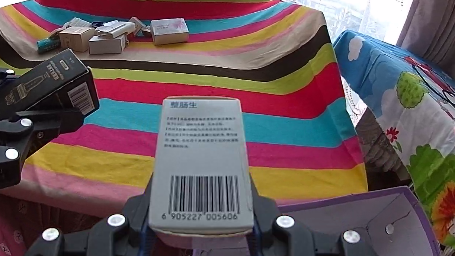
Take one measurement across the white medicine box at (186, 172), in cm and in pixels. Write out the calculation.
Physical size ≈ 3.6 cm
Endpoints: (153, 172), (249, 172)
Apparent size = 249 − 153 = 96 px
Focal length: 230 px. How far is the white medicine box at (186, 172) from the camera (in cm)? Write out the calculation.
Depth = focal length × physical size ÷ apparent size = 230 × 3.6 ÷ 96 = 8.6 cm
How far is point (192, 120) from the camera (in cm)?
9.7
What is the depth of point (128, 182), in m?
0.225
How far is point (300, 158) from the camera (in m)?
0.268
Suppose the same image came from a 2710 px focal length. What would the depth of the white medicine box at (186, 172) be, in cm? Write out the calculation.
Depth = focal length × physical size ÷ apparent size = 2710 × 3.6 ÷ 96 = 101.6 cm
